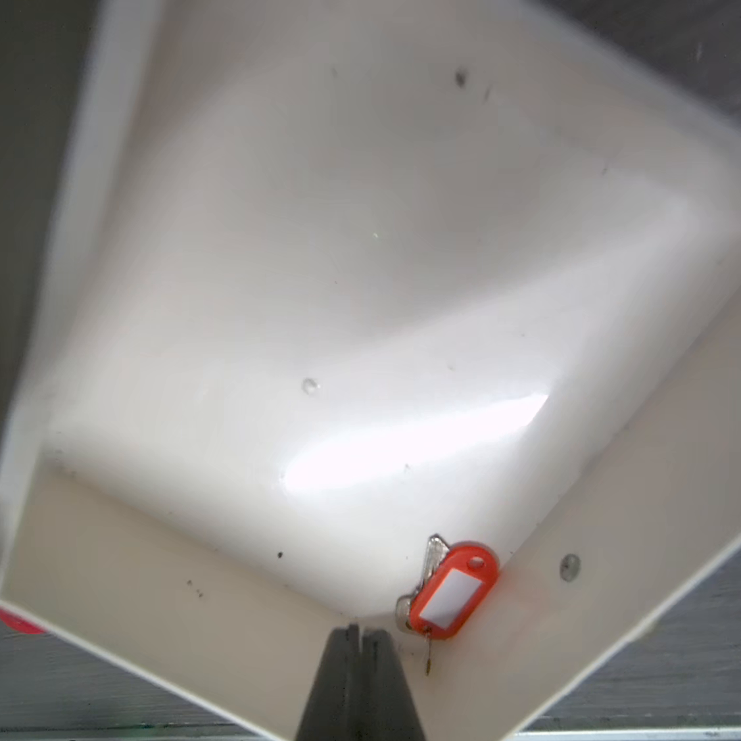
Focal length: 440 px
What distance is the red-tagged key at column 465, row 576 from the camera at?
~177 mm

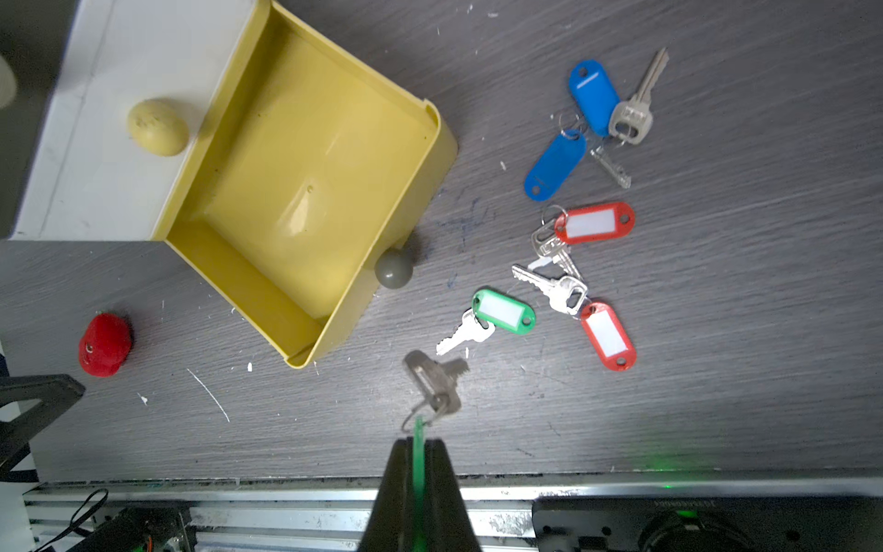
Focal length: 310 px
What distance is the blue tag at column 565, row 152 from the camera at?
~210 mm

